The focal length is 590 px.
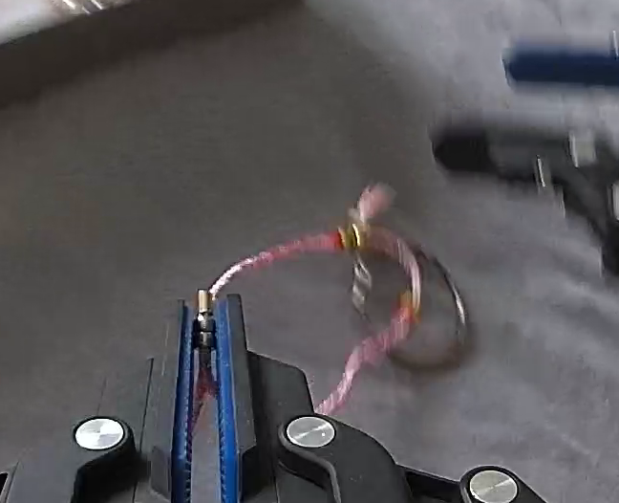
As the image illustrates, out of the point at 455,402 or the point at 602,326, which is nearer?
the point at 455,402

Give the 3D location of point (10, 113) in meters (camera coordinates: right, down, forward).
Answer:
(-0.105, -0.048, 0.185)

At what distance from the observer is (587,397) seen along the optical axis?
0.198 m

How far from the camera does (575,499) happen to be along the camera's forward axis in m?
0.172

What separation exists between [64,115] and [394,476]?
0.172 meters

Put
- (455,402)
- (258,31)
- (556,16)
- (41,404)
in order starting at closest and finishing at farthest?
(41,404), (455,402), (258,31), (556,16)

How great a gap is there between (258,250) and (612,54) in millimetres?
151

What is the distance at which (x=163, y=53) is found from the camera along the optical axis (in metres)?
0.221

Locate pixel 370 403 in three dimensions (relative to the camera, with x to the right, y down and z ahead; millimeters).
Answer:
(19, 45, 173)

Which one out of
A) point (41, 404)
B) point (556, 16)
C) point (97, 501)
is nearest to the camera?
point (97, 501)

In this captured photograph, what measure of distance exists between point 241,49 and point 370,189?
3.20 inches

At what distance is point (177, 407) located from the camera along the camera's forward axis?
8.5 cm

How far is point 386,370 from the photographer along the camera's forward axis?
18.1cm

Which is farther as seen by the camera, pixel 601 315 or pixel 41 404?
pixel 601 315

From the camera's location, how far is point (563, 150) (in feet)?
0.486

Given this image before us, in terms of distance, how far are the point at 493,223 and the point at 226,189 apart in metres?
0.106

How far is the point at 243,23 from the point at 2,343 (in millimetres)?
169

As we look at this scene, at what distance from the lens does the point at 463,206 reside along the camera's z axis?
0.741ft

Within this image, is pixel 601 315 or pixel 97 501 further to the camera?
pixel 601 315

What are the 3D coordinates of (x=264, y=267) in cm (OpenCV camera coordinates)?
(-1.4, 0.5, 18.6)

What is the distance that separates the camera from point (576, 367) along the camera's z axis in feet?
0.669

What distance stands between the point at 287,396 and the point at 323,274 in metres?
0.102

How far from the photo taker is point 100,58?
0.202 m
